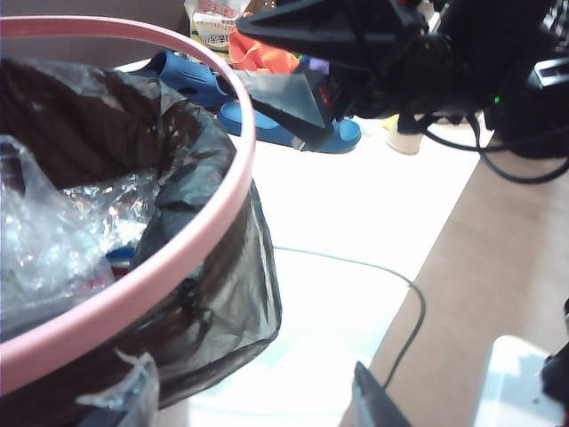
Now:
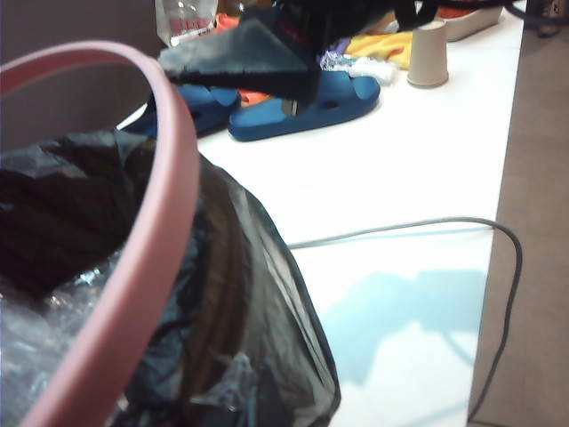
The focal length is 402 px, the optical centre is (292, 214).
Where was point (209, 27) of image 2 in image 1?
[234, 19]
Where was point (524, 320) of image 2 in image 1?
[407, 381]
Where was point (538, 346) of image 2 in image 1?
[411, 407]
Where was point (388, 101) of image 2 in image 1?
[364, 148]
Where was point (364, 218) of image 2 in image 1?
[312, 237]
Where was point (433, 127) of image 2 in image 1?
[393, 184]
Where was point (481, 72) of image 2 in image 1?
[446, 155]
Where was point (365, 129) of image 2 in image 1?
[337, 164]
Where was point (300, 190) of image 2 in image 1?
[265, 194]
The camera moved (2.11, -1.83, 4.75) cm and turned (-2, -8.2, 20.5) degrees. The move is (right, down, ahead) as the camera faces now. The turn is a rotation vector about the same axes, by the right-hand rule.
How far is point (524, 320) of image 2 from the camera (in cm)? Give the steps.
Match in image 1: (407, 381)
Lens distortion: small
Corrected for the turn = (407, 381) rotated by (2, 8.2, -20.5) degrees = (522, 311)
Shift in y = 311 - 320 = -9 px, too small to triangulate
Depth by eye: about 127.9 cm
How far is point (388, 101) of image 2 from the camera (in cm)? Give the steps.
Match in image 1: (364, 148)
Lens distortion: small
Corrected for the turn = (364, 148) rotated by (2, 8.2, -20.5) degrees = (393, 99)
Shift in x = 393 - 388 = 5 px, too small to triangulate
Depth by eye: about 75.4 cm
